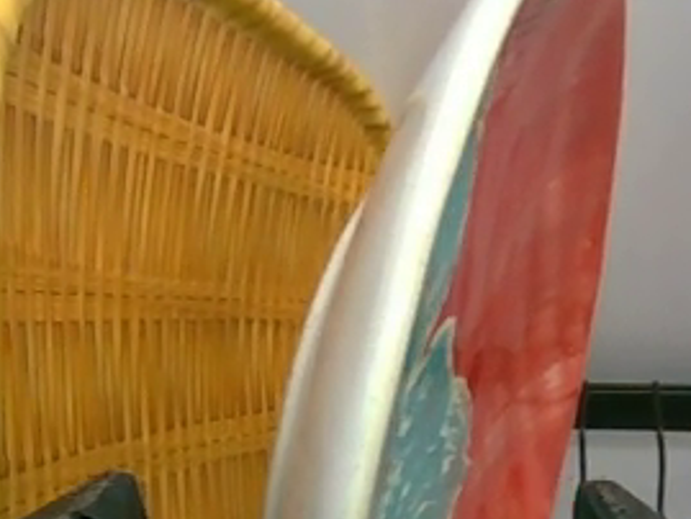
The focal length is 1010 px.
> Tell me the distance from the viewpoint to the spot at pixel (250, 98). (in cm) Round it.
Around 22 centimeters.
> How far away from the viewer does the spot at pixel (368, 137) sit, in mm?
Around 276 millimeters.
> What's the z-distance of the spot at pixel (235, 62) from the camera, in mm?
Around 214 millimeters.
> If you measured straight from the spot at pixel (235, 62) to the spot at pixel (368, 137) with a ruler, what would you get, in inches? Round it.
Around 3 inches.
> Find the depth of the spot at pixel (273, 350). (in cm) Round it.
Around 23 centimeters.
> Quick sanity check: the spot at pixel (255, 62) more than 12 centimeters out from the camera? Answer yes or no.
Yes.
